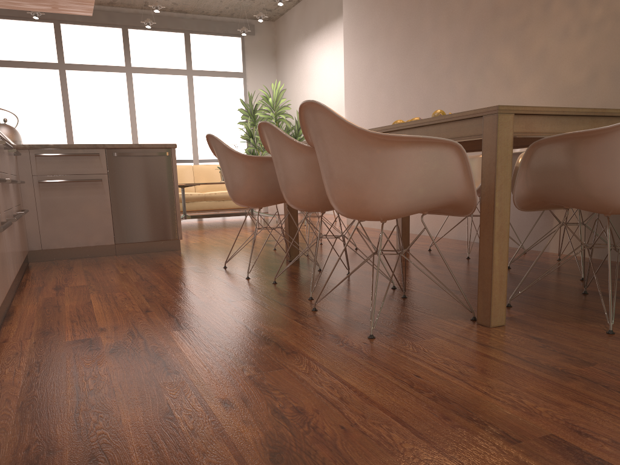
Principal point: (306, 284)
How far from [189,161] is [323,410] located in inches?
348

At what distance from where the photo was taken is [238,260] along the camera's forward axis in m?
3.97

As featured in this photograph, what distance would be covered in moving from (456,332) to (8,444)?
4.82ft

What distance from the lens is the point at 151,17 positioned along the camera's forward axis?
887 centimetres

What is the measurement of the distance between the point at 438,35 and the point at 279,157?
287 cm

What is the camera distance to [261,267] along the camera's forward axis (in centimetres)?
358

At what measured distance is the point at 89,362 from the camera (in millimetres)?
1784

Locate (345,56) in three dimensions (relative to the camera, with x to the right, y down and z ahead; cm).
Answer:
(46, -264, 618)

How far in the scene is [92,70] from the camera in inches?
342

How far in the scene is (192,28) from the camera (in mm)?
9164

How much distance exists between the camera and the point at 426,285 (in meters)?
2.85

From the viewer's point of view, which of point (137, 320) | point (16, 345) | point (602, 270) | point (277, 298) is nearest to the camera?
point (16, 345)

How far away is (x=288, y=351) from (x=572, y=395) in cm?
88

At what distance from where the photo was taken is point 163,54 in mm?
9089

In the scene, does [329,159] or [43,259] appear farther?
[43,259]

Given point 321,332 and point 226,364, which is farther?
point 321,332

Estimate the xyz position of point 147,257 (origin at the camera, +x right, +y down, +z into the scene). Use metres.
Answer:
(-1.27, -0.22, 4.29)

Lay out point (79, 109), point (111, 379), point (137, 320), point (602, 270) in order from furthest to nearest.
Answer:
point (79, 109) > point (602, 270) > point (137, 320) > point (111, 379)

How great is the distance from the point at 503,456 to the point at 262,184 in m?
2.35

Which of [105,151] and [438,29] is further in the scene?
[438,29]

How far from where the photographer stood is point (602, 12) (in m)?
3.29

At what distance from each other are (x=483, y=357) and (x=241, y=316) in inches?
41.5

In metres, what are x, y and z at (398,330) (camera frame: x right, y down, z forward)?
(0.35, 0.18, 2.04)
